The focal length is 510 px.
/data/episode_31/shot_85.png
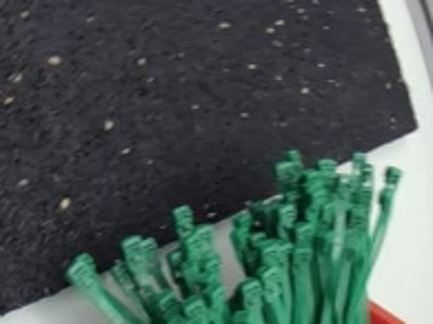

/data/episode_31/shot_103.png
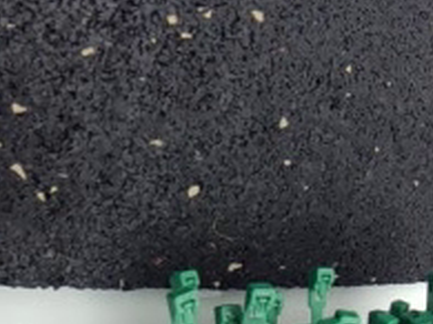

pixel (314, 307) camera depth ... 17 cm.
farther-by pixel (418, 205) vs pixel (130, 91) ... 8 cm.
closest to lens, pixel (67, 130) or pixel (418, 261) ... Pixel (67, 130).
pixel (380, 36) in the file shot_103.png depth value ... 22 cm.
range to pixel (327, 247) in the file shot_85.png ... 22 cm.
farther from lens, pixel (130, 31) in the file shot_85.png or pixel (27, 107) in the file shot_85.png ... Pixel (130, 31) in the file shot_85.png.
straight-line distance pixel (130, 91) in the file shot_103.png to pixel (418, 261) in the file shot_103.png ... 18 cm.
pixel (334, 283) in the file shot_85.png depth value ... 23 cm.
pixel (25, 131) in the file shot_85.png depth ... 23 cm.
